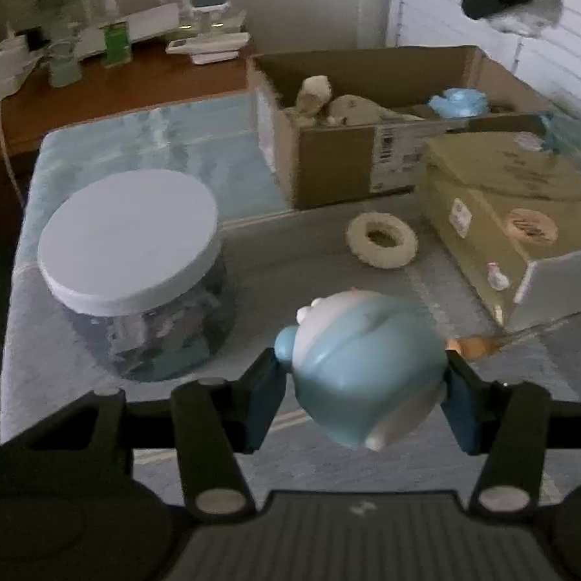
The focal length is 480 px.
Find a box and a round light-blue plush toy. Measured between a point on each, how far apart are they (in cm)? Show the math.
Box: pixel (541, 244), depth ≈ 24.0 cm
Round light-blue plush toy: pixel (366, 358), depth ≈ 11.8 cm
Difference in the image plane ≈ 9.7 cm
Depth difference = 24.0 − 11.8 = 12.2 cm
Straight-line distance = √(difference in the image plane² + depth difference²) = √(9.7² + 12.2²) = 15.6 cm
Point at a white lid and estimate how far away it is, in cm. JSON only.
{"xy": [136, 238], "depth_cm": 20.9}
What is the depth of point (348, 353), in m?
0.119
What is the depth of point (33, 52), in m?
0.650
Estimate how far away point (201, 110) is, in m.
0.445
